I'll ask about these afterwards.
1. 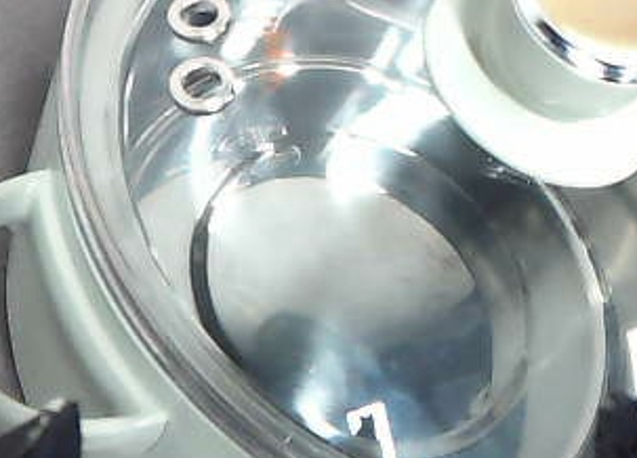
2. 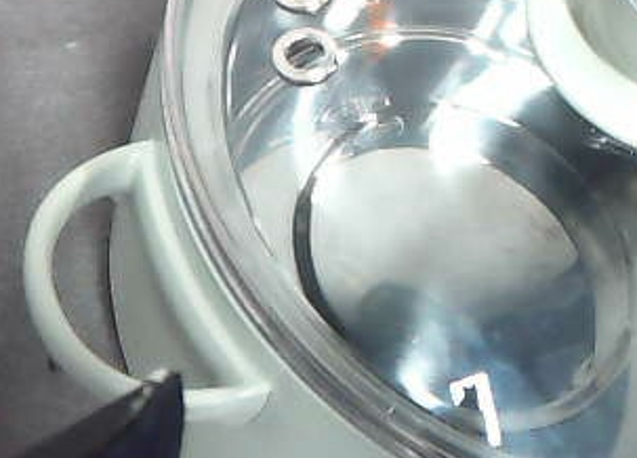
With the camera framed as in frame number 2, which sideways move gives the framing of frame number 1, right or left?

right

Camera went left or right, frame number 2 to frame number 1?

right

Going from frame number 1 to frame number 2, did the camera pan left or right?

left

